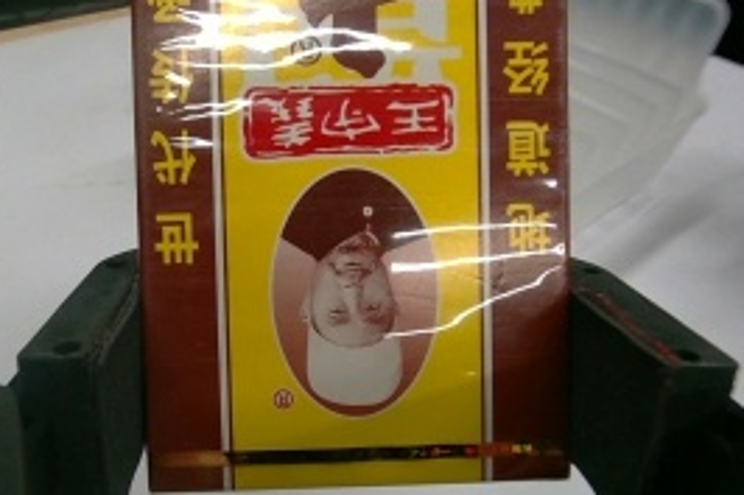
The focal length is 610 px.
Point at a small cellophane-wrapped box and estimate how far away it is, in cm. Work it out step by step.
Location: (353, 124)
Edges: (141, 207), (566, 199)
Span in pixels = sqrt((566 - 141)^2 + (207 - 199)^2) = 425 px
Physical span: about 5.6 cm
Distance = focal length * physical span / span in pixels = 610 * 5.6 / 425 = 8.0 cm
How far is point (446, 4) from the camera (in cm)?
7.5
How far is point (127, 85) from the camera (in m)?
0.375
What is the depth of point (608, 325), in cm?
7.3
